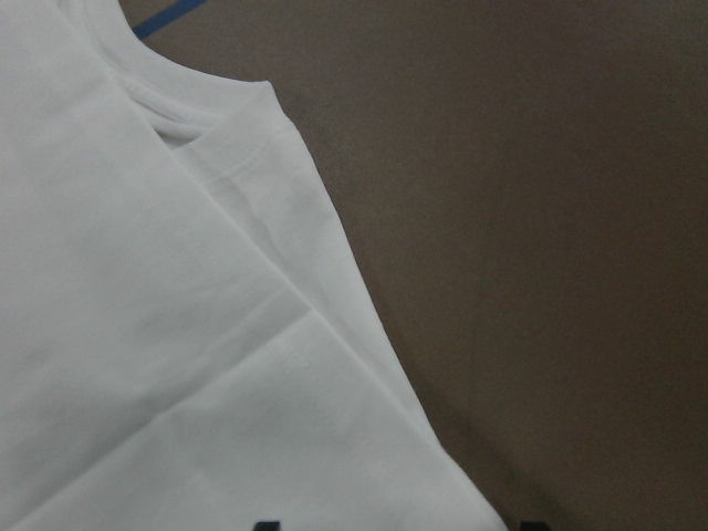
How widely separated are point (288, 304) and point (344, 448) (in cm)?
5.3

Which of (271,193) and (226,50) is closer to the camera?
(271,193)

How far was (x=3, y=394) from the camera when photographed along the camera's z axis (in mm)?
179

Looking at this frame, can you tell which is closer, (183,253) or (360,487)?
(360,487)

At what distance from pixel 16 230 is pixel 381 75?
16.3 cm

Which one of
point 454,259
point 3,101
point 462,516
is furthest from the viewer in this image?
point 3,101

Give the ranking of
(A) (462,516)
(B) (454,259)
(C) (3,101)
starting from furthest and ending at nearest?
1. (C) (3,101)
2. (B) (454,259)
3. (A) (462,516)

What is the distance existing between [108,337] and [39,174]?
3.29 inches

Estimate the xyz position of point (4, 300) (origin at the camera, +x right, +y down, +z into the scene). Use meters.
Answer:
(-0.132, 0.014, 0.193)

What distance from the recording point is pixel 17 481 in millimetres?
168

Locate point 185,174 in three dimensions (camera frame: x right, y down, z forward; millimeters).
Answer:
(-68, -36, 204)

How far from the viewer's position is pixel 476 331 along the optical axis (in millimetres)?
175

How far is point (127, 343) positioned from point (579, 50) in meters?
0.216

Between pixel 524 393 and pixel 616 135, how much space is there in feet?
0.357

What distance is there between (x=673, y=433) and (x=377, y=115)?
6.13 inches

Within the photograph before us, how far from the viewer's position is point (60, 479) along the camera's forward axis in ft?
0.547

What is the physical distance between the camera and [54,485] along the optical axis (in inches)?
6.55

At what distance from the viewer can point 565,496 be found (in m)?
0.153

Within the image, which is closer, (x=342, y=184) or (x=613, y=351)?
(x=613, y=351)

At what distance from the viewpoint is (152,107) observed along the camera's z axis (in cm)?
22.5

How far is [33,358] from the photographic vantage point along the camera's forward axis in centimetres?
18.3

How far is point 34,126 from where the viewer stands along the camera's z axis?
0.224m

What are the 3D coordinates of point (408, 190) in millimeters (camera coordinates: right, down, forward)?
(21, -29, 199)
